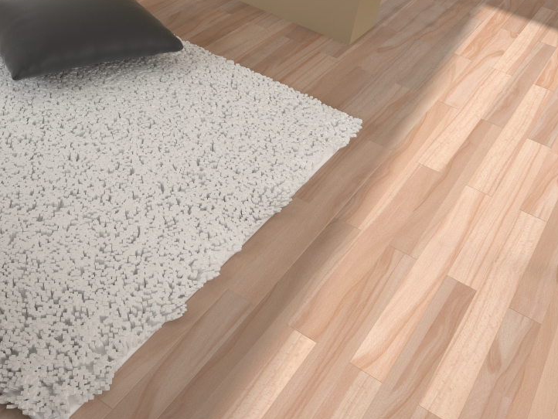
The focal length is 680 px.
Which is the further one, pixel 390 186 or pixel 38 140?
pixel 390 186

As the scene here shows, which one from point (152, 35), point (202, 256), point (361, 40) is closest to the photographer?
point (202, 256)

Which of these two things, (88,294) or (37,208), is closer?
(88,294)

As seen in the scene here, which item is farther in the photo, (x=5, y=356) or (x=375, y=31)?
(x=375, y=31)

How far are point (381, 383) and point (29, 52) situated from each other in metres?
1.42

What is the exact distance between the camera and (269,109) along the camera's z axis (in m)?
2.28

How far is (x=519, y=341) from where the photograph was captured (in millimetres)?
1749

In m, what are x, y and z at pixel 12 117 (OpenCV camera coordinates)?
(-0.82, -0.28, 2.04)

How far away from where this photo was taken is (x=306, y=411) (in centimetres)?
151

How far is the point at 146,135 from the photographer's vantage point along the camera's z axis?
6.80ft

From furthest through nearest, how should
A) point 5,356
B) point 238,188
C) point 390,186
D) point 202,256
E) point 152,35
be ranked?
point 152,35 > point 390,186 > point 238,188 > point 202,256 > point 5,356

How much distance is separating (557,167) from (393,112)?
573 millimetres

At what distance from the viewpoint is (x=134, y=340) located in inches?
60.2

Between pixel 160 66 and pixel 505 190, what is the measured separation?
4.06 feet

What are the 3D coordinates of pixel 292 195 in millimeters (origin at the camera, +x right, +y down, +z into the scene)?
(39, -41, 2001)

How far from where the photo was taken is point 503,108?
2.57 meters

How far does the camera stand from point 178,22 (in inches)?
107

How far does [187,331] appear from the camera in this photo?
1.61 m

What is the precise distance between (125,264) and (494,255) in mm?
1020

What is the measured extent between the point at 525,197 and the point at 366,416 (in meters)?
1.00

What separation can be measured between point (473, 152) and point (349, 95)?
0.48 meters

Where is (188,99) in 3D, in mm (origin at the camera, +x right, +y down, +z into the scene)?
(-306, -370, 2255)

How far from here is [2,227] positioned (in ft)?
5.60
